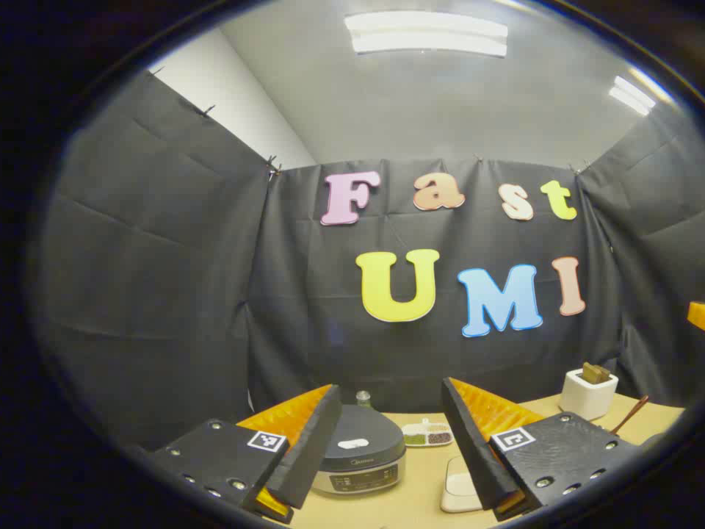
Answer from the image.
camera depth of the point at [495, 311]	80 cm.
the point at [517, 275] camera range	82 cm.
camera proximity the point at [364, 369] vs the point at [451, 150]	The point at [364, 369].
